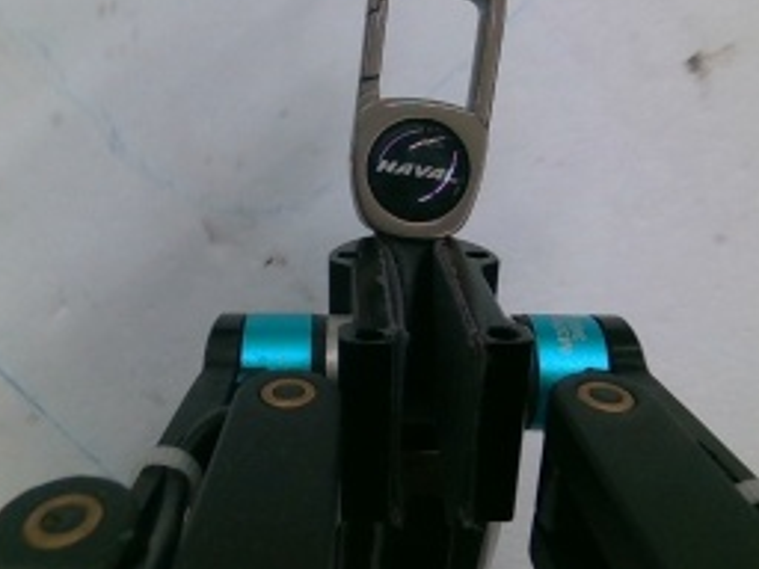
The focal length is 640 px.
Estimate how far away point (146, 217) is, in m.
0.14
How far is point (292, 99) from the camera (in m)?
0.15
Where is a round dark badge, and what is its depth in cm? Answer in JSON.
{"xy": [416, 164], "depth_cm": 9.2}
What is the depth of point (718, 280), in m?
0.16
